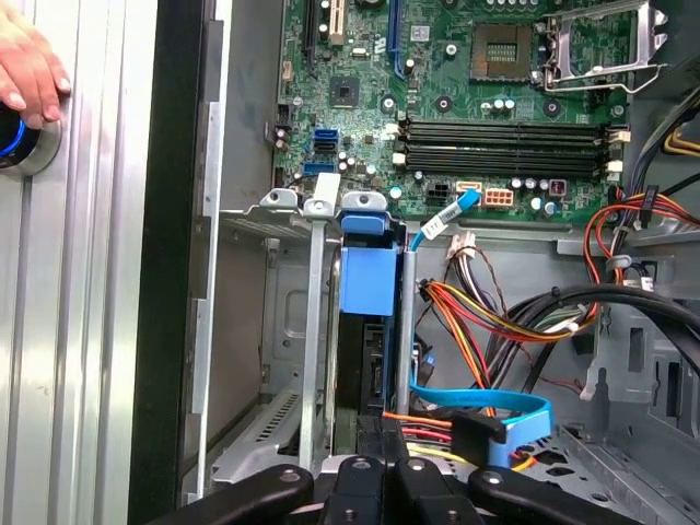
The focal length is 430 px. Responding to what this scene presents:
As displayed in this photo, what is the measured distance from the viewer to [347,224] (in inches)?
6.54

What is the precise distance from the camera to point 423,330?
32.2 cm

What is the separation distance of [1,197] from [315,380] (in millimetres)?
344

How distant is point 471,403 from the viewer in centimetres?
20.6

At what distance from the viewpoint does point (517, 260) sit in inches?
12.20

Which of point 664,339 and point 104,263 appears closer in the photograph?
point 664,339

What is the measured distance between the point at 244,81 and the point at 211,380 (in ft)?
0.56

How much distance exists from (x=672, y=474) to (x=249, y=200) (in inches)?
11.34

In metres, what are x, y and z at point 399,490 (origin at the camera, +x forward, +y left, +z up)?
(0.107, -0.012, -0.055)

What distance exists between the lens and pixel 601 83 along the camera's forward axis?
0.934ft

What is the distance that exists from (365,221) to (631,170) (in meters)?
0.23

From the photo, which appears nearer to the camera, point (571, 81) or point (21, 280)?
point (571, 81)

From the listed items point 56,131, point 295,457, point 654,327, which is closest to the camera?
point 295,457

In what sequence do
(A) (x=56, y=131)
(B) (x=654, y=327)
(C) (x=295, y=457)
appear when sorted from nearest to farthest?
(C) (x=295, y=457), (B) (x=654, y=327), (A) (x=56, y=131)

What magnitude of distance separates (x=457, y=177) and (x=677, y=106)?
16.0cm

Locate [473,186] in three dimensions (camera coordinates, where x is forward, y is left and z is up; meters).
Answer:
(0.295, -0.084, 0.056)

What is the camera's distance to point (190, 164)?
0.528 feet

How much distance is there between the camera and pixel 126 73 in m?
0.35

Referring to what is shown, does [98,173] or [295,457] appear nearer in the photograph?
[295,457]

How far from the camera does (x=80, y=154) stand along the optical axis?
35.0 centimetres

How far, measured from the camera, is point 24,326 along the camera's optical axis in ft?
1.16

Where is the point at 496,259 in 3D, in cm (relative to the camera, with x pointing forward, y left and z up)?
(31.1, -10.5, 0.6)
